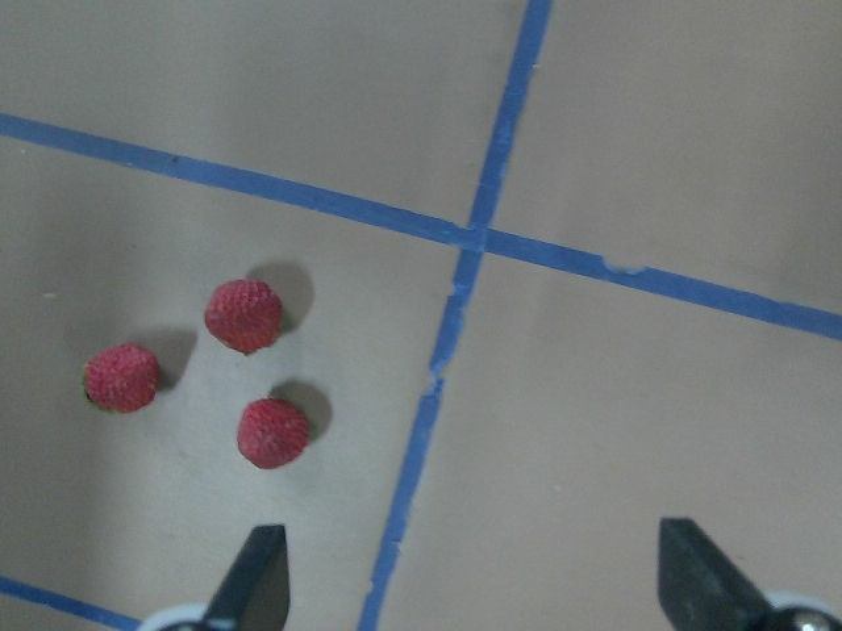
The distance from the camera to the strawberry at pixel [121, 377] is twenty-six centimetres.
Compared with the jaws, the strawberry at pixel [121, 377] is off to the left.
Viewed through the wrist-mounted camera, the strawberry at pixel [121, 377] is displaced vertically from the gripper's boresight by two centimetres up.
